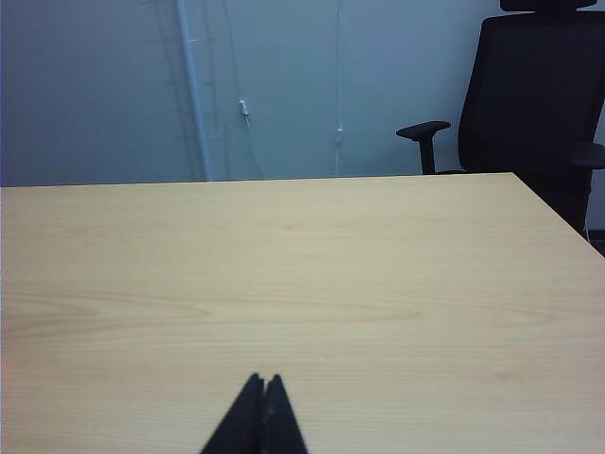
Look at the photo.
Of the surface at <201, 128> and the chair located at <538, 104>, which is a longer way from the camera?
The surface at <201, 128>.
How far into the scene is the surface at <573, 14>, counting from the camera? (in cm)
126.4 centimeters.
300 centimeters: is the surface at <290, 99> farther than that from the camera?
Nope.
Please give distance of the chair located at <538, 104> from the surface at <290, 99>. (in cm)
90.6 centimeters.
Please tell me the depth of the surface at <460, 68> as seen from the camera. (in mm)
1662 millimeters.
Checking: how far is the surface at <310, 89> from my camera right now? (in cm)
174.5 centimeters.
